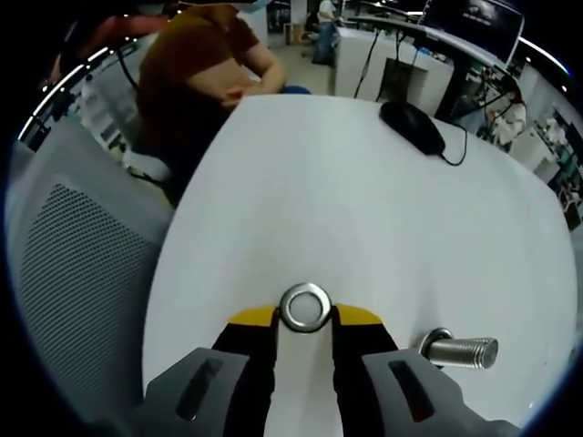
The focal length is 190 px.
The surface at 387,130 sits 9 in from the camera.
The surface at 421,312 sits 5 in from the camera.
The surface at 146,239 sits 6 in from the camera.
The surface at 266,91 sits 16 in from the camera.
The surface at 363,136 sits 8 in from the camera.
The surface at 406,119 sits 8 in from the camera.
